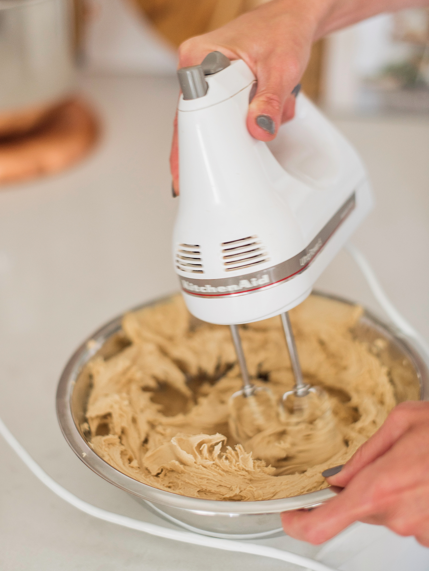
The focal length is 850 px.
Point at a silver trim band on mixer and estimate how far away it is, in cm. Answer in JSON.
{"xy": [274, 270], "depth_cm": 56.4}
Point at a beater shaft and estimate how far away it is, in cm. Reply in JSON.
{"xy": [294, 357], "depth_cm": 64.4}
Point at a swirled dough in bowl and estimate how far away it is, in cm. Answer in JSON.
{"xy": [198, 388], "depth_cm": 73.8}
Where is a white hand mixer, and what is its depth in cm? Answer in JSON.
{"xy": [258, 209], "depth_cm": 56.2}
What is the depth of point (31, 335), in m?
0.872
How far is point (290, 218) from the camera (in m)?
0.576
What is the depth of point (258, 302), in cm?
57.1
